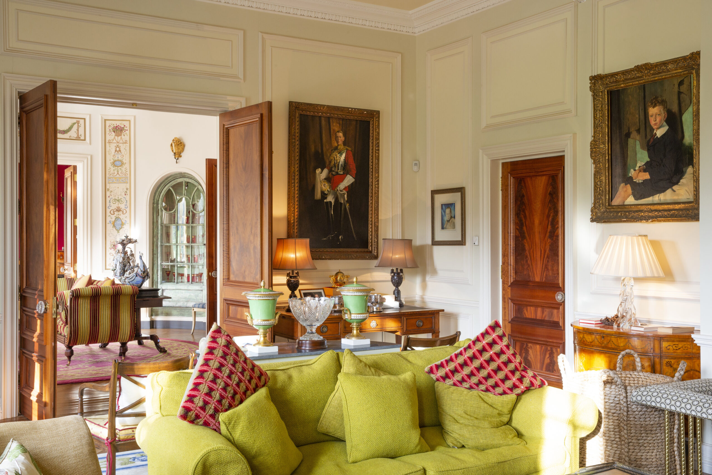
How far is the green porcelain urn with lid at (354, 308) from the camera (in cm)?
372.7
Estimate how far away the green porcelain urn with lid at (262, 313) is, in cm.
347.9
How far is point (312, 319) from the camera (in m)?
3.568
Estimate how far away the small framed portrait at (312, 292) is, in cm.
593.0
